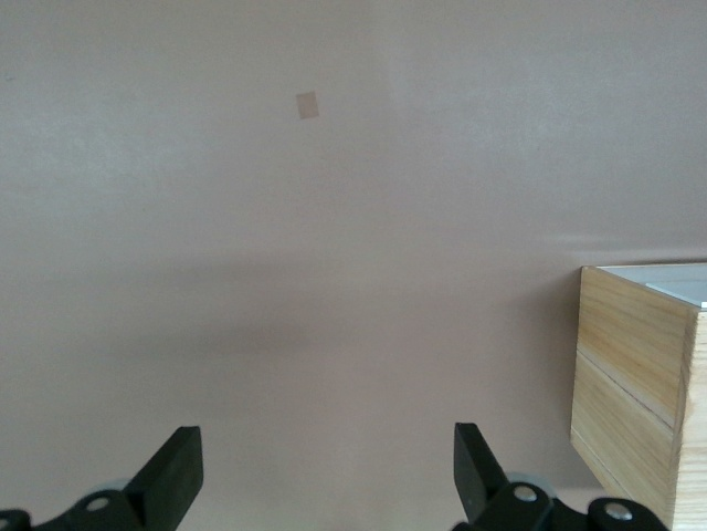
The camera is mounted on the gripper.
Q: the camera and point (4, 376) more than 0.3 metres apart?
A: yes
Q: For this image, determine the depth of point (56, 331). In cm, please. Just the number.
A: 59.9
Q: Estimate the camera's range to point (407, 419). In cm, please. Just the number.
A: 60.7
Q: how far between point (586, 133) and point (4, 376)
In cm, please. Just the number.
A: 85.9
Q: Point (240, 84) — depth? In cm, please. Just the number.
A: 52.1
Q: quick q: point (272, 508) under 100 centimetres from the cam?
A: yes
